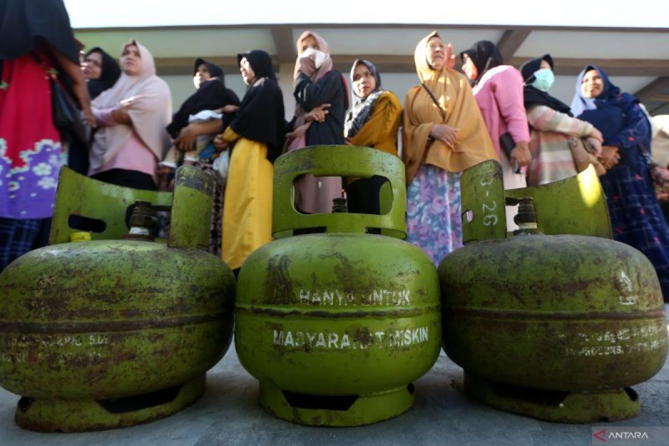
**Question:** From this photo, how wide is the rusty green gas cylinder at x=337, y=302?
A) 25.1cm
B) 16.7cm
**Answer:** A

**Question:** Depth to the rusty green gas cylinder at x=337, y=302, please.
A) 103.8cm
B) 54.8cm
**Answer:** B

